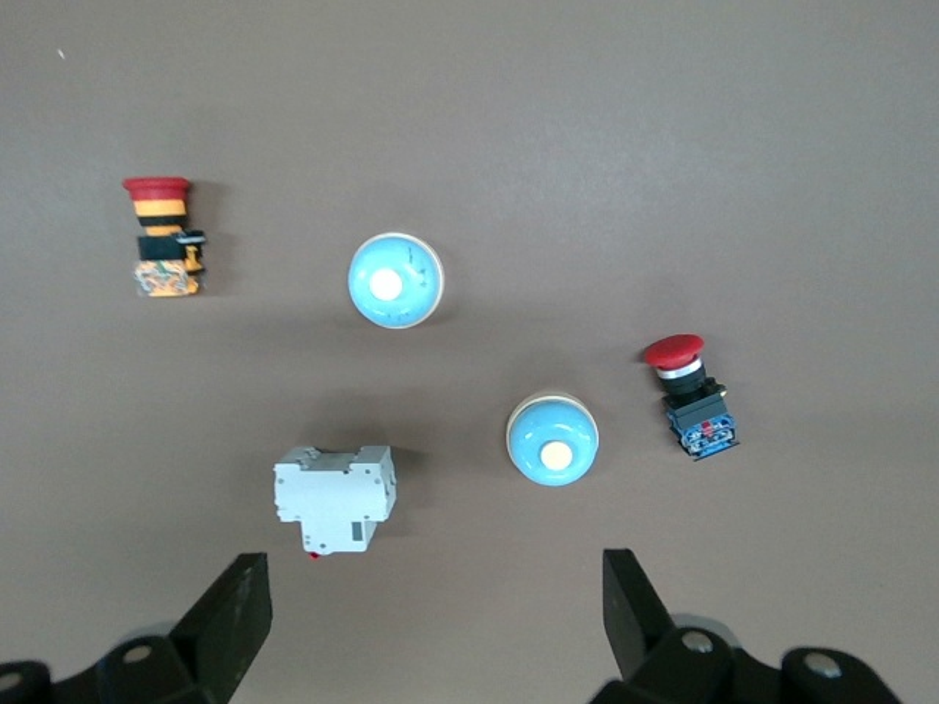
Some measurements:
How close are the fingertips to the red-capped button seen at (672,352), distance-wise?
Looks like 250 millimeters.

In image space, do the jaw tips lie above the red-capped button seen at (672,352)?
No.

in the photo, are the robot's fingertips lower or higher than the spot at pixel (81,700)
The robot's fingertips are higher in the photo.

